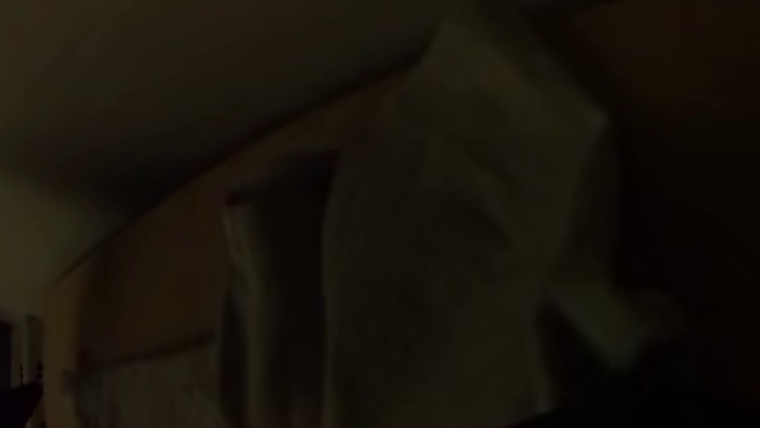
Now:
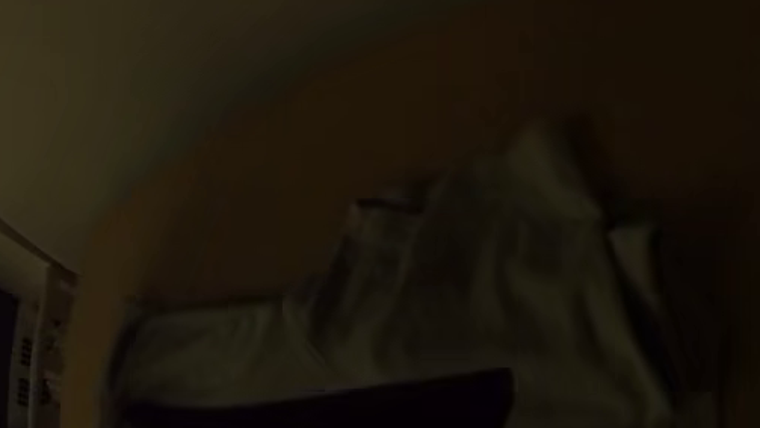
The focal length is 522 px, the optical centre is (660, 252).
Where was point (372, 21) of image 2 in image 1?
[273, 63]
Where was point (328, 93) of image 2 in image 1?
[218, 212]
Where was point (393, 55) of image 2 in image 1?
[300, 152]
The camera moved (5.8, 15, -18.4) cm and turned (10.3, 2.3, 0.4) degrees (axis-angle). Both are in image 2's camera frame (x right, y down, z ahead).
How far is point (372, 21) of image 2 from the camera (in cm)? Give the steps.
Same point in image 1: (273, 63)
Lens distortion: too large to triangulate
Estimated depth ≈ 38.3 cm
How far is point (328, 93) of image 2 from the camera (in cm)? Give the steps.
Same point in image 1: (218, 212)
Lens distortion: too large to triangulate
Estimated depth ≈ 36.1 cm
